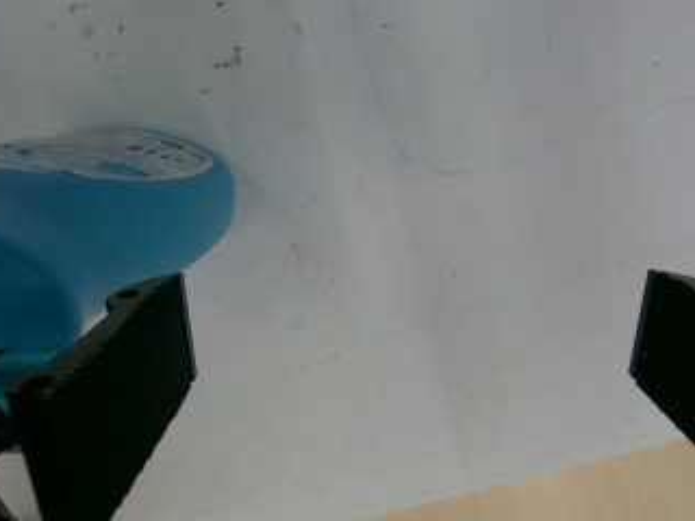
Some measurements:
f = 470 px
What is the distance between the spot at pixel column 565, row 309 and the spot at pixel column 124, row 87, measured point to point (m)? Roughly 0.249 m.
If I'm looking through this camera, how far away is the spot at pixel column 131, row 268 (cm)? The camera is 13.0 cm from the spot at pixel column 131, row 268.
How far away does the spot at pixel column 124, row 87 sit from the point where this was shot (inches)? Somewhere near 8.8 in.
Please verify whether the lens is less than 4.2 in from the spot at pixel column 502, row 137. Nope
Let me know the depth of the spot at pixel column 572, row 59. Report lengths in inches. Roughly 8.4 in from the viewpoint.
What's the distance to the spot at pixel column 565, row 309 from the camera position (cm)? Approximately 25.2 cm.
